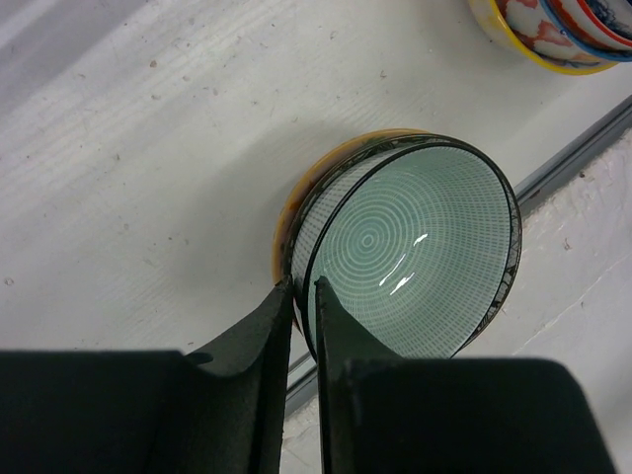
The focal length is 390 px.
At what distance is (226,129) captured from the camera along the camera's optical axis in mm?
202

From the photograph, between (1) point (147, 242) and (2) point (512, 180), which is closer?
(1) point (147, 242)

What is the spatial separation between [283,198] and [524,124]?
0.17 m

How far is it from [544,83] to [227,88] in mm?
198

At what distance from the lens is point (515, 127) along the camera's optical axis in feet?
0.81

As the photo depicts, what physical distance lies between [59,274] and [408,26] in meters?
0.23

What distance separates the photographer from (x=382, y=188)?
0.17 m

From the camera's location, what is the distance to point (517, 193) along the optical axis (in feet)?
0.86

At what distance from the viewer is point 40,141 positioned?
0.595 feet

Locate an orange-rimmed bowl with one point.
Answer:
(285,212)

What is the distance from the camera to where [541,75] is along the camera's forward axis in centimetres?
24.1

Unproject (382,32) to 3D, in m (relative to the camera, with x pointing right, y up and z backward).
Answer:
(0.033, 0.114, -0.209)

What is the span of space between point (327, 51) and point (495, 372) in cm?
20.4

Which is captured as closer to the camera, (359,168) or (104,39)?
(359,168)

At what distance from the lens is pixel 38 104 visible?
17.7 centimetres

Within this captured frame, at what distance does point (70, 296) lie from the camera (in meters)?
0.20

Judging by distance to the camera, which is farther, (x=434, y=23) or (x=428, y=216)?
(x=434, y=23)

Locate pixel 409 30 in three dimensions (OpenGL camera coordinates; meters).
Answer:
(0.048, 0.117, -0.212)
